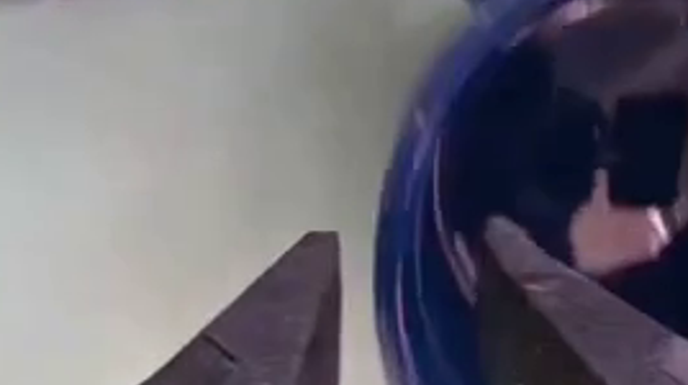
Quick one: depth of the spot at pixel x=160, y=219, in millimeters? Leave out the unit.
212
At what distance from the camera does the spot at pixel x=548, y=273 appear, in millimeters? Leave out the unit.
92
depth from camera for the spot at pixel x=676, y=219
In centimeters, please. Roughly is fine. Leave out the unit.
16
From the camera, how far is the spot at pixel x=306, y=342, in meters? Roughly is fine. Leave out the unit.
0.07
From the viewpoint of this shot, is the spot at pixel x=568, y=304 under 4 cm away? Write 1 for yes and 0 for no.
0
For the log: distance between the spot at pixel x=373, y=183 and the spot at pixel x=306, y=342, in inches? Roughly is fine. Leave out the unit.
5
